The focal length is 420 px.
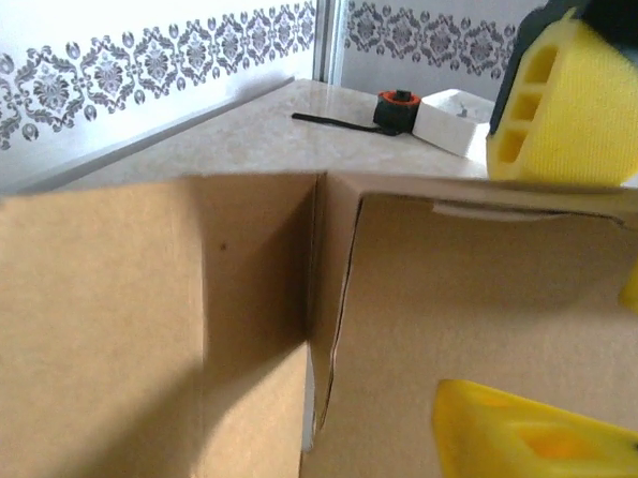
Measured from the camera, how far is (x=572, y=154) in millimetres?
123

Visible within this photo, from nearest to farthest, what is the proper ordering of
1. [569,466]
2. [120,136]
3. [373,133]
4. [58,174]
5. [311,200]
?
[569,466] → [311,200] → [58,174] → [120,136] → [373,133]

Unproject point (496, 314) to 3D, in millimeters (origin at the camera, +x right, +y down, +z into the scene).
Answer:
(39, 17, 94)

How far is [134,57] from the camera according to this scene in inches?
16.34

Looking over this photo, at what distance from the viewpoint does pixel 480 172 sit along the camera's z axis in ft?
1.482

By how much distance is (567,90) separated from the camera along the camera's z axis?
0.381ft

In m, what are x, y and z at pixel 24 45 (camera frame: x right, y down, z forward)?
(-0.235, -0.154, 0.326)

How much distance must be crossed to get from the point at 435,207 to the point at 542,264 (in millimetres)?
27

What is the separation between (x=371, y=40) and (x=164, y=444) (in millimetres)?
706

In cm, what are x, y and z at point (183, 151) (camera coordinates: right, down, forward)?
(-14.0, -9.1, 43.4)

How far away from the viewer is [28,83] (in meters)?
0.338

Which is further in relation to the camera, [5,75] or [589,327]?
[5,75]

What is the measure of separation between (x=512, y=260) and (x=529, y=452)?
0.133 ft

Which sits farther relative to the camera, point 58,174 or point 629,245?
point 58,174

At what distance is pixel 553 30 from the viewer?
0.119m

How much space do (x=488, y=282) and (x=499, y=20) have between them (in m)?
0.607

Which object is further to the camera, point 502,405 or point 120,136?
point 120,136

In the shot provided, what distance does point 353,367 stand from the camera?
0.323ft

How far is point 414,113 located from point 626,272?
0.441 metres

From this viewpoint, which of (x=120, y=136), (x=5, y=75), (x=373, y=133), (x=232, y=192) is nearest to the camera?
(x=232, y=192)

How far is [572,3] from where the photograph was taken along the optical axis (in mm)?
116

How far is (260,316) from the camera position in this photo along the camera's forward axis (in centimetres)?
9.8
